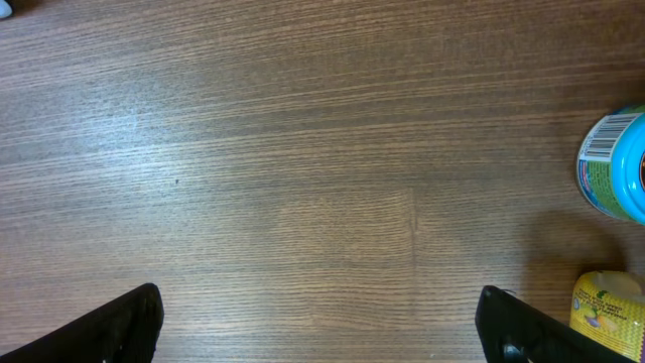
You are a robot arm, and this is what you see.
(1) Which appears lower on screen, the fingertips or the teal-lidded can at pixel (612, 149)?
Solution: the fingertips
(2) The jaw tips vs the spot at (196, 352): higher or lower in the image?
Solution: higher
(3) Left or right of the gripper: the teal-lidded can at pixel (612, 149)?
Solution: right
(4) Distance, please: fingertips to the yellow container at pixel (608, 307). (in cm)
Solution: 18.1 centimetres
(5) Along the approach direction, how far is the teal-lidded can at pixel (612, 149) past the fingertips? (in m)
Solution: 0.099 metres
